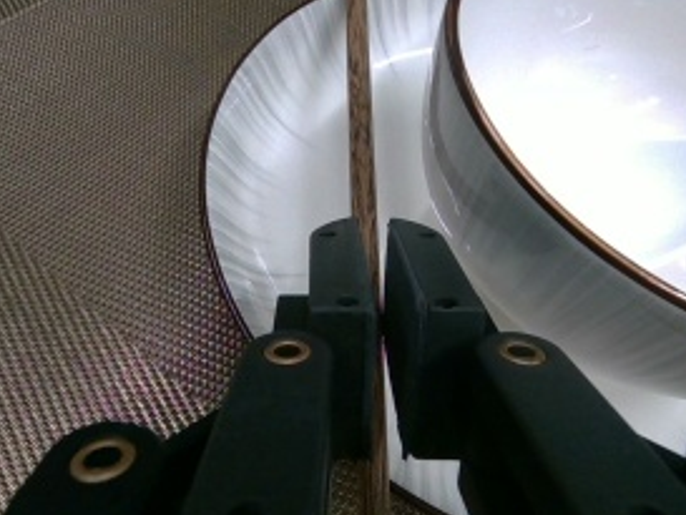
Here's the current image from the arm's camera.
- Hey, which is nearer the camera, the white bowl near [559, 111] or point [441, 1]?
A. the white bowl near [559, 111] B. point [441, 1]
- A. the white bowl near [559, 111]
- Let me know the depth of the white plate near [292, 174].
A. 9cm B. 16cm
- B. 16cm
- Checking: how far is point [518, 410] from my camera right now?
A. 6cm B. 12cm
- A. 6cm
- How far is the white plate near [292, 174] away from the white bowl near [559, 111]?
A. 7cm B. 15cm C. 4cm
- A. 7cm
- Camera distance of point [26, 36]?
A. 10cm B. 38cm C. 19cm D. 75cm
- C. 19cm
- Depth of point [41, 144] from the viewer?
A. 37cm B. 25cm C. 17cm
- C. 17cm
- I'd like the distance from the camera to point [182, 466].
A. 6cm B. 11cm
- A. 6cm
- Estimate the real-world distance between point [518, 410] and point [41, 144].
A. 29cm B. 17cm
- B. 17cm
